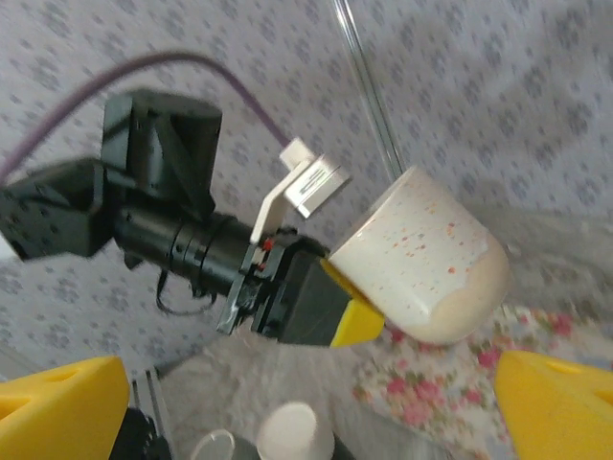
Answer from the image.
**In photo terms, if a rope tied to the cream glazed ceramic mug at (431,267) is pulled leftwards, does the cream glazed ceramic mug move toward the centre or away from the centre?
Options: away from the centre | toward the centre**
toward the centre

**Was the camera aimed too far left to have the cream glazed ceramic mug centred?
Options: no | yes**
yes

